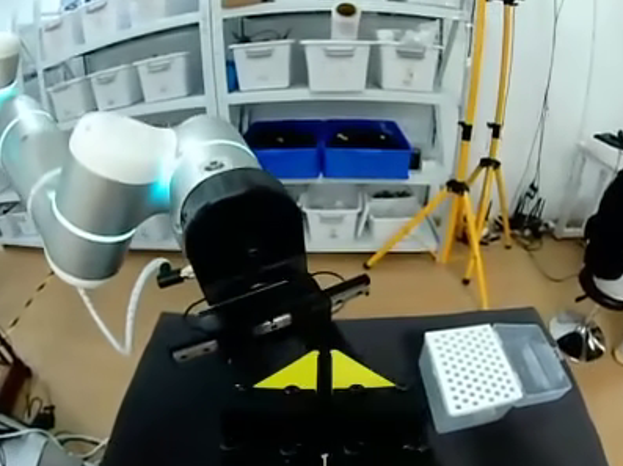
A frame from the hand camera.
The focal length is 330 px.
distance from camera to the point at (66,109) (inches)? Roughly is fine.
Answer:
57 inches
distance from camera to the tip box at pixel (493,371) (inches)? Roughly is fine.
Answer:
14 inches
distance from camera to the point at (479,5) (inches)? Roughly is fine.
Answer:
39 inches
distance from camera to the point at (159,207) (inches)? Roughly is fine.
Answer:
12 inches
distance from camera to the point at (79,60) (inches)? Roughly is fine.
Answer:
65 inches
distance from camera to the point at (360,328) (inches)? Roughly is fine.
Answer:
20 inches
